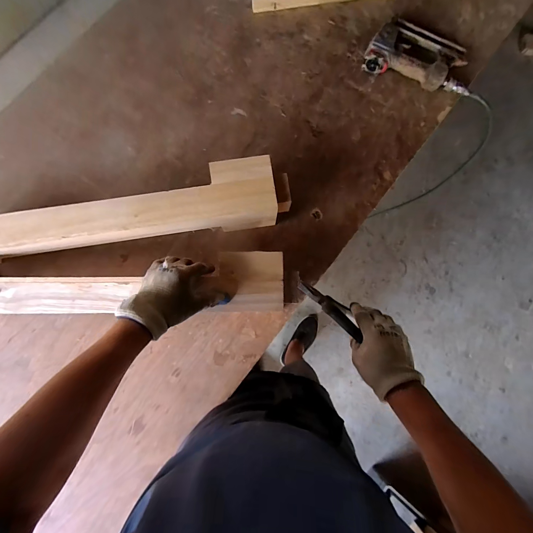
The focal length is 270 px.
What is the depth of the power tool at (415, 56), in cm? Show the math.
Edge pixels: (362, 61), (469, 92)
Real size across the line of sight ≈ 26.7 cm
Apparent size = √((469 − 362)² + (92 − 61)²) = 111 px
Depth = focal length × real size / apparent size = 270 × 26.7 / 111 = 64.9 cm
